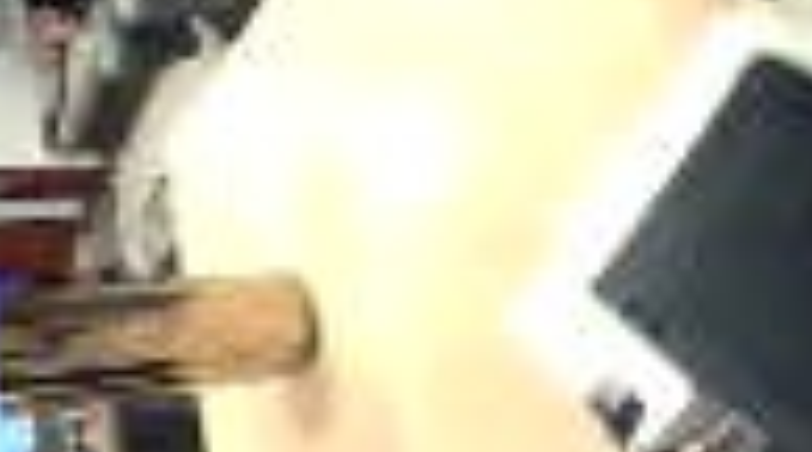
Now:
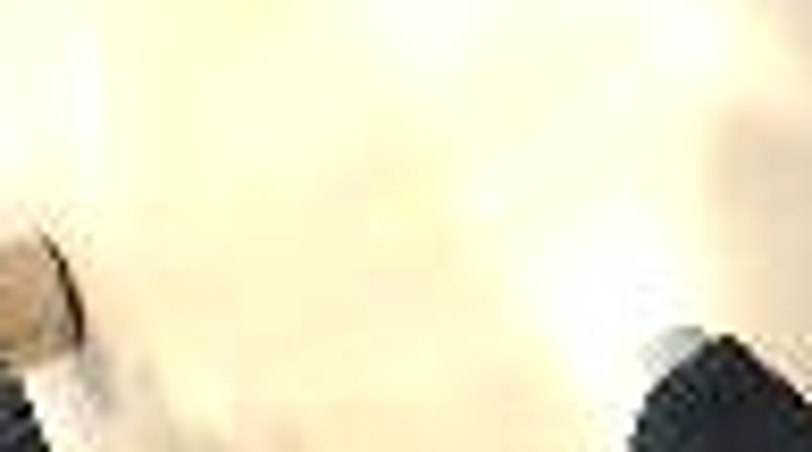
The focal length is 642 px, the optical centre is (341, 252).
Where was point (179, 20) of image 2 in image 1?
[528, 167]
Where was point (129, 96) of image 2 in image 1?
[456, 199]
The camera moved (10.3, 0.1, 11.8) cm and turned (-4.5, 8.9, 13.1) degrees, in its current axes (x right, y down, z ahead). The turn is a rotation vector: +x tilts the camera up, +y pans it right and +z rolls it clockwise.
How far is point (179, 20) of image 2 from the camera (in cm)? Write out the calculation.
Match in image 1: (528, 167)
Lens distortion: too large to triangulate
Depth by eye ~ 25.6 cm
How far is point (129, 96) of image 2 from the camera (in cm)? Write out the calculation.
Match in image 1: (456, 199)
Lens distortion: too large to triangulate
Depth by eye ~ 30.8 cm
